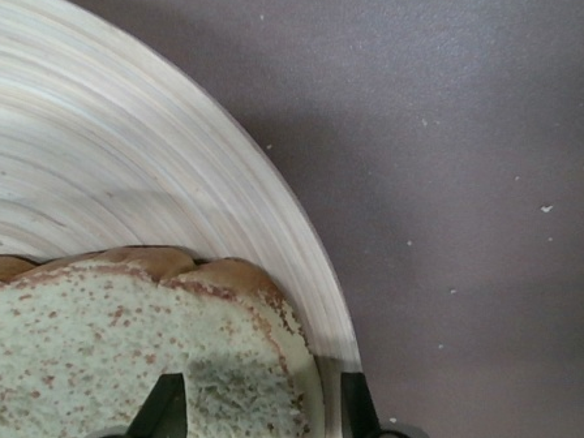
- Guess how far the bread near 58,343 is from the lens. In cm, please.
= 17.7
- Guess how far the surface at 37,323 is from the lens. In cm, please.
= 17.7
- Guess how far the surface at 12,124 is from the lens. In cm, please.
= 17.0
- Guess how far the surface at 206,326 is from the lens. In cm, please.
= 16.1
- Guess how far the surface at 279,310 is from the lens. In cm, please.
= 16.1
